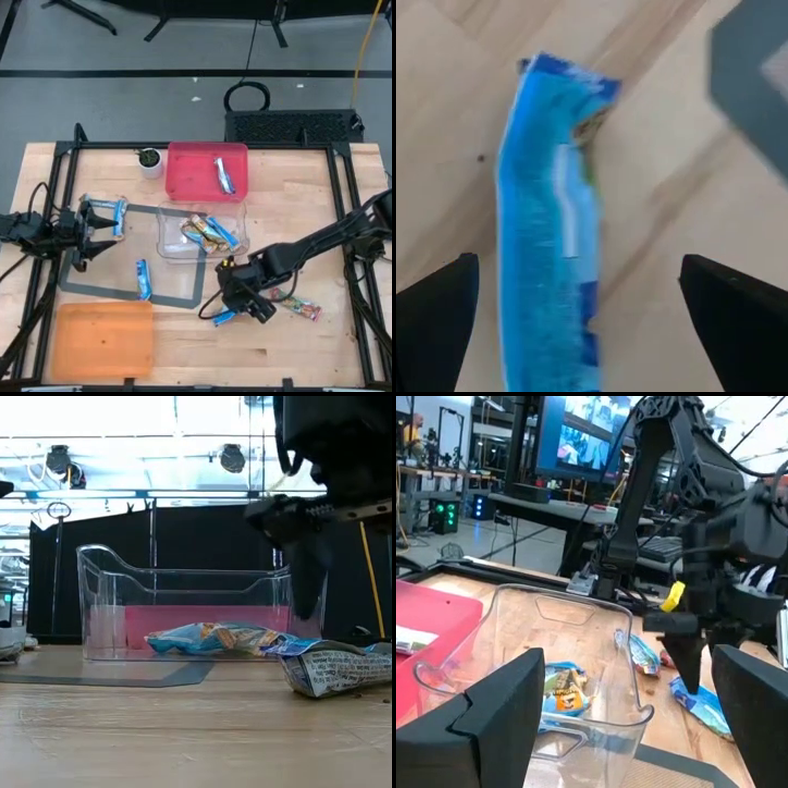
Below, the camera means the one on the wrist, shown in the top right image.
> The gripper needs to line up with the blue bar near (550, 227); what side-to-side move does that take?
0.9cm left.
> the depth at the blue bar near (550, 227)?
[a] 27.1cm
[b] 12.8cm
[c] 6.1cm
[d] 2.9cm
b
